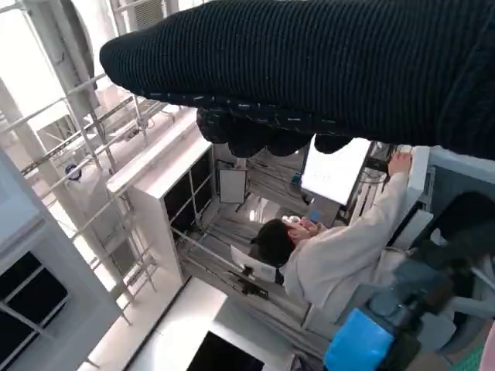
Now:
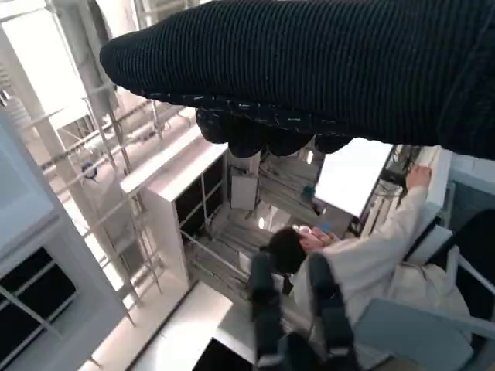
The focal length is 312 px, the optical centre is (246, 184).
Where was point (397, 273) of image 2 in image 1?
[383, 259]
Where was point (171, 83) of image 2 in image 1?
on the gripper
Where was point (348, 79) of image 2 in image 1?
on the gripper
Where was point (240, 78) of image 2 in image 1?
on the gripper
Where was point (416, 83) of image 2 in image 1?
on the gripper
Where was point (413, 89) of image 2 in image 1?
on the gripper
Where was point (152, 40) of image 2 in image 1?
on the gripper
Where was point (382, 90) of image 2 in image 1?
on the gripper
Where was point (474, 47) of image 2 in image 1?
on the gripper
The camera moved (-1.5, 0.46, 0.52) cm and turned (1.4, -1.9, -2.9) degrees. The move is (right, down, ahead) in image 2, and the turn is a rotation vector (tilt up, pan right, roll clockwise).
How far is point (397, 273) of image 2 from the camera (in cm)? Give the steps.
Match in image 1: (383, 259)
Lens distortion: small
Without the rotation = (383, 259) rotated by (-1.4, 1.9, 2.9) degrees = (392, 276)
Parallax in x = 392 − 397 = -5 px, too small to triangulate
Depth by eye ≈ 100.8 cm
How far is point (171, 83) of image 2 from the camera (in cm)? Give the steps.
Match in image 1: it moves with the camera, so can't triangulate
Depth by eye ≈ 7.9 cm
